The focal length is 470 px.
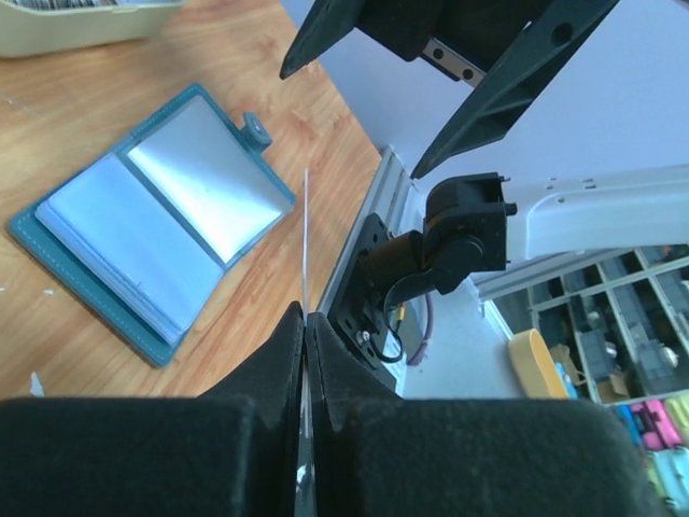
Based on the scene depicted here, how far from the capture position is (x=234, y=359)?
0.290m

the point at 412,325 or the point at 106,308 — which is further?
the point at 412,325

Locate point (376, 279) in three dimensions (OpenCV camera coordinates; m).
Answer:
(0.030, 0.020, 0.451)

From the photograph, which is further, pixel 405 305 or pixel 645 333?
pixel 645 333

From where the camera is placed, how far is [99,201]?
233mm

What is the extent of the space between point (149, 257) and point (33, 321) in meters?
0.065

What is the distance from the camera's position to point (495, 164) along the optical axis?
709mm

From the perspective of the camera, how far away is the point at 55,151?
0.240 m

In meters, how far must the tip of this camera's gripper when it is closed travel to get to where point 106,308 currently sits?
0.131

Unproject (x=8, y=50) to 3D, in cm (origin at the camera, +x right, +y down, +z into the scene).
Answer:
(-17.2, -10.7, 22.4)

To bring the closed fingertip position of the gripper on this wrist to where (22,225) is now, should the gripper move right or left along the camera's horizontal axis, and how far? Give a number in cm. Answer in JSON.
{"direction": "left", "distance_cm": 13.7}

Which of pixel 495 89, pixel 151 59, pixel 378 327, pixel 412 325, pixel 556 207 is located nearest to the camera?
pixel 495 89

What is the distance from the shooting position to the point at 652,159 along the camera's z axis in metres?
0.658

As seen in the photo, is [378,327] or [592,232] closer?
[592,232]

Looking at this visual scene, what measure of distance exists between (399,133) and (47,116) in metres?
0.547

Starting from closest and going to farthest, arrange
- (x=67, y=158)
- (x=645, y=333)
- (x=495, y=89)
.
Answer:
(x=495, y=89)
(x=67, y=158)
(x=645, y=333)

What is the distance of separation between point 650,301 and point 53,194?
4.885m

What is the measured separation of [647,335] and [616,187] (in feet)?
14.319

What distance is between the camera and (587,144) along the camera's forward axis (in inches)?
26.11

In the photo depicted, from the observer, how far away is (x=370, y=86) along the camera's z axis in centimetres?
68.0

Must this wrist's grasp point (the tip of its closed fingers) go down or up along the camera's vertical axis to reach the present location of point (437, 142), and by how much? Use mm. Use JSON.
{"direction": "up", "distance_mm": 70}

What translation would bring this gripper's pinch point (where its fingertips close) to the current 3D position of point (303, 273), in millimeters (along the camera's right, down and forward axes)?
(-24, -8, 241)

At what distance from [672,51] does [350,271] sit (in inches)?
19.00

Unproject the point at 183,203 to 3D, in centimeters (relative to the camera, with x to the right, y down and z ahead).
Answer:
(-10.0, -3.5, 28.4)

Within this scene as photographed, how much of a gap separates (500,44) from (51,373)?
0.895 ft

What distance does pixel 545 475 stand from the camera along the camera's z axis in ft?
0.105

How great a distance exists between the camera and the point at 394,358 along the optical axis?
454 millimetres
